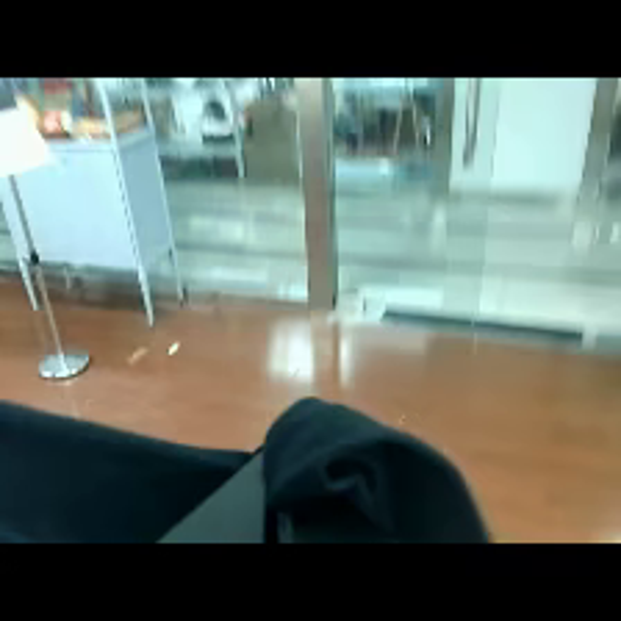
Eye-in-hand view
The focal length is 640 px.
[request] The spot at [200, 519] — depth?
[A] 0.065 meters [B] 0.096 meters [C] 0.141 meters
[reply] C
